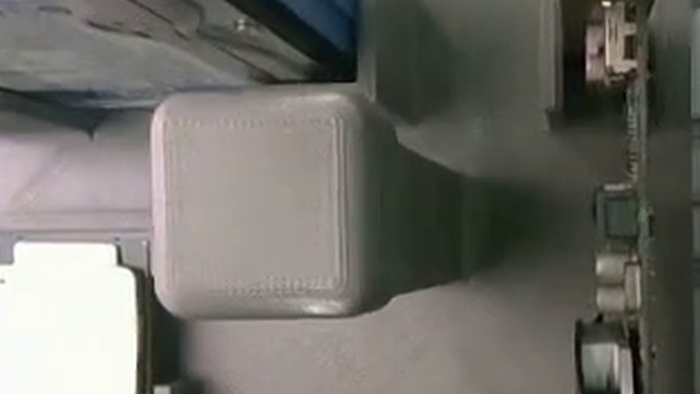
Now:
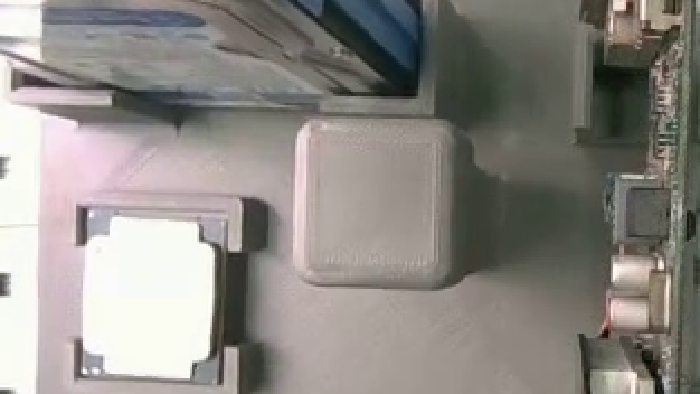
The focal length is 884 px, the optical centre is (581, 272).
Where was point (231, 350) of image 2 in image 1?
[162, 389]
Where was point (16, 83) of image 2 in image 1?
out of view
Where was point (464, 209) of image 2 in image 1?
[385, 209]
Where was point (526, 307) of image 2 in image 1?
[503, 324]
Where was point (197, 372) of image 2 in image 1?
out of view
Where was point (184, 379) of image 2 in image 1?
out of view
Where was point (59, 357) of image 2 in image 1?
out of view
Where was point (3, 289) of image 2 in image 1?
out of view
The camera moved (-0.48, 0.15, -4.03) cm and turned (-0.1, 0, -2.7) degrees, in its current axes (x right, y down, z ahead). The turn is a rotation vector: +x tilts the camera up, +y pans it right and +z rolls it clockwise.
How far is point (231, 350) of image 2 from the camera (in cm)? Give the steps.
In image 1: (162, 389)
Lens distortion: small
Corrected for the turn = (162, 389) rotated by (0.1, 0, 2.7) degrees = (157, 368)
Parallax in x = 157 - 231 = -74 px
Pixels from centre = 157 - 581 = -424 px
Depth = (focal length * move right - pixels from centre * move ahead) / parallax = (884 * (-0.48) - (-424) * (-4.03)) / (-74) = (-424.32 - 1708.72) / (-74) = -2133.04 / (-74) = 28.8 cm
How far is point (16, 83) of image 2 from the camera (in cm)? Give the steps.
In image 1: out of view, so can't triangulate
Estimated depth ~ 25.4 cm
